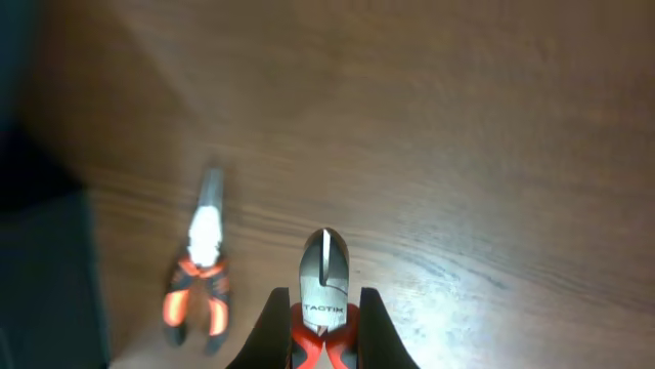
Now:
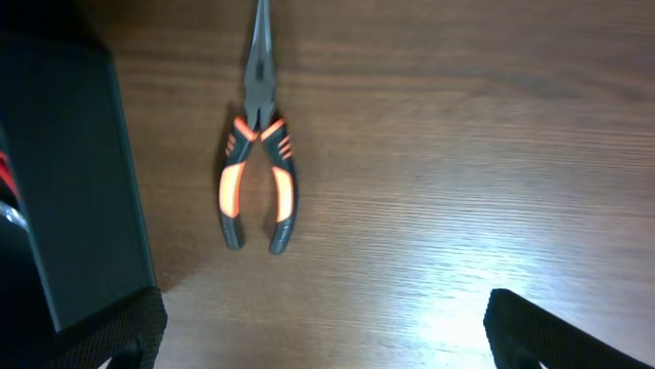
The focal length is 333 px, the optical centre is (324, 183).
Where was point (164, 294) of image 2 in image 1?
[115, 362]
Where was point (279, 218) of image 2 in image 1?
[213, 333]
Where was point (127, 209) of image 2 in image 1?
[89, 305]
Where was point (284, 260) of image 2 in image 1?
[217, 354]
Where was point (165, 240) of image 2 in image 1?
[121, 325]
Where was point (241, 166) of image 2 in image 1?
[184, 292]
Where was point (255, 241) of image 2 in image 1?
[194, 338]
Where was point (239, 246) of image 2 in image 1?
[180, 344]
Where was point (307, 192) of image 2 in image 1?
[240, 310]
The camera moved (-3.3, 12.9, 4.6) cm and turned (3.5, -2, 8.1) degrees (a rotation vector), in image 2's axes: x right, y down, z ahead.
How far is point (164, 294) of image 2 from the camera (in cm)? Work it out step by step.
In image 1: (115, 362)
Lens distortion: small
Without the rotation = (115, 362) rotated by (-3.5, 2, -8.1) degrees = (152, 413)
Shift in y = 413 − 294 = 119 px
Pixels from centre = 413 − 183 = 230 px
Depth = (focal length × move down − pixels from centre × move ahead) / shift = (333 × 12.9 − 230 × 4.6) / 119 = (4295.7 − 1058) / 119 = 3237.7 / 119 = 27.2 cm
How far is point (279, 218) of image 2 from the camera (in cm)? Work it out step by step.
In image 1: (213, 333)
Lens distortion: small
Without the rotation = (213, 333) rotated by (-3.5, 2, -8.1) degrees = (247, 370)
Shift in y = 370 − 218 = 152 px
Pixels from centre = 370 − 183 = 187 px
Depth = (focal length × move down − pixels from centre × move ahead) / shift = (333 × 12.9 − 187 × 4.6) / 152 = (4295.7 − 860.2) / 152 = 3435.5 / 152 = 22.6 cm
